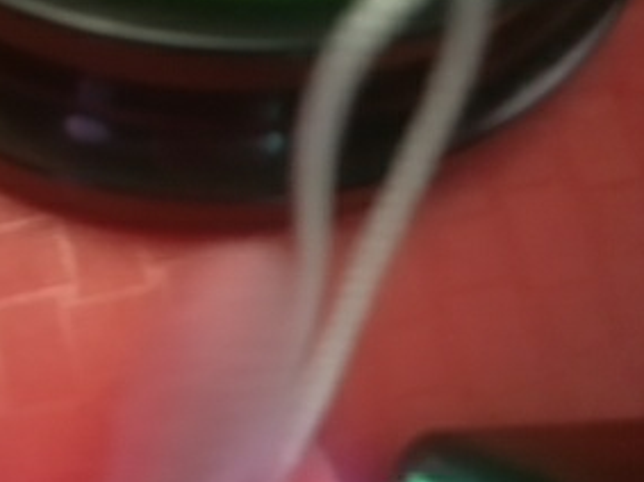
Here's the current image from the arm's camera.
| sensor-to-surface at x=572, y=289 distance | 77 millimetres. |
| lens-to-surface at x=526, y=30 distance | 64 millimetres. |
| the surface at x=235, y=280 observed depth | 68 millimetres. |
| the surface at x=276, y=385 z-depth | 67 millimetres. |
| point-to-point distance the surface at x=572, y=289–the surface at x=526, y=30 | 26 millimetres. |
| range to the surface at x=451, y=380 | 72 millimetres. |
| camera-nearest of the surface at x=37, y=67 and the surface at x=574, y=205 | The surface at x=37, y=67. |
